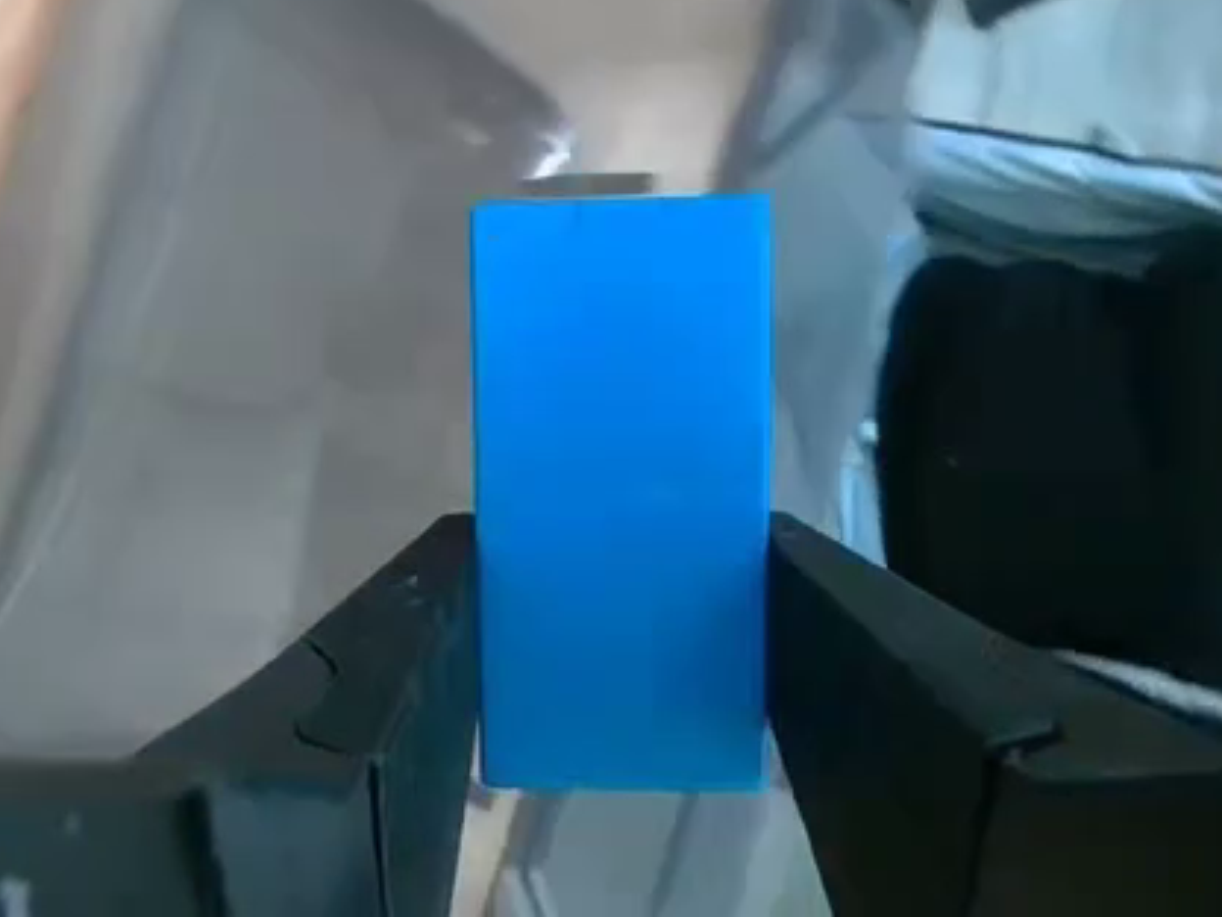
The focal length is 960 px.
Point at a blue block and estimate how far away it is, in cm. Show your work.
Position in the image: (618, 280)
Opposite edges: (622, 198), (622, 789)
Size in pixels = 789 - 198 = 591 px
Actual size ≈ 5.6 cm
Depth = focal length * actual size / size in pixels = 960 * 5.6 / 591 = 9.1 cm
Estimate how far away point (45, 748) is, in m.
0.15
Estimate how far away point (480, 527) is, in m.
0.09
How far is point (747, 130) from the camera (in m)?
0.28
